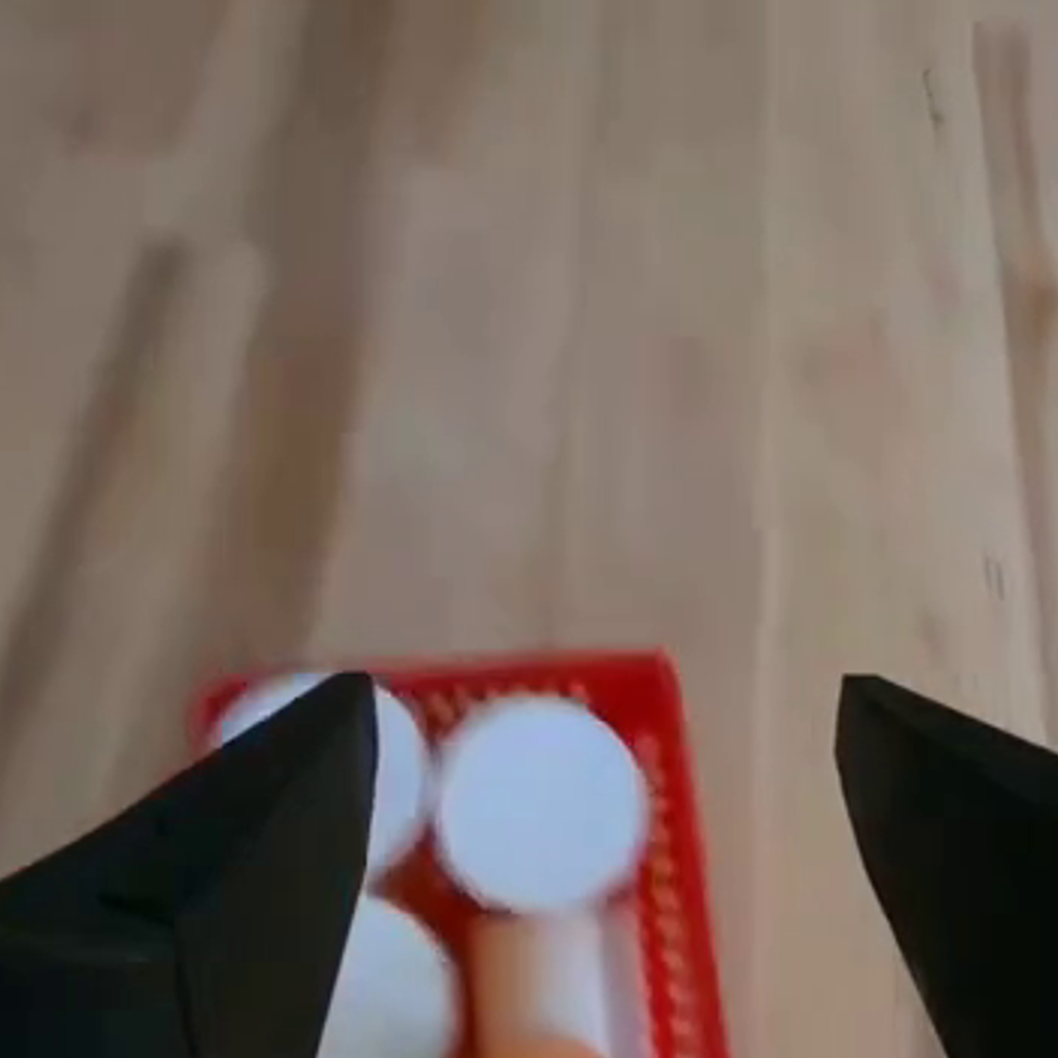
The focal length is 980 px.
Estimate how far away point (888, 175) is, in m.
0.375
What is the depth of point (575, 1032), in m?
0.211
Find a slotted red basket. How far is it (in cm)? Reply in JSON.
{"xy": [620, 686], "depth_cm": 23.2}
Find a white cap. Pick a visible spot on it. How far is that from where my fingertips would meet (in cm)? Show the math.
Where the fingertips would meet: pixel (623, 712), depth ≈ 10.9 cm
White cap: pixel (542, 791), depth ≈ 20.8 cm
Forward = object depth − fingertip depth = 20.8 − 10.9 = 9.9 cm
Right of the fingertips ≈ -0.8 cm
Down from the fingertips ≈ 3.4 cm
Distance = √(forward² + right² + down²) = √(9.9² + (-0.8)² + 3.4²) = 10.5 cm
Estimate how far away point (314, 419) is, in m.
0.319
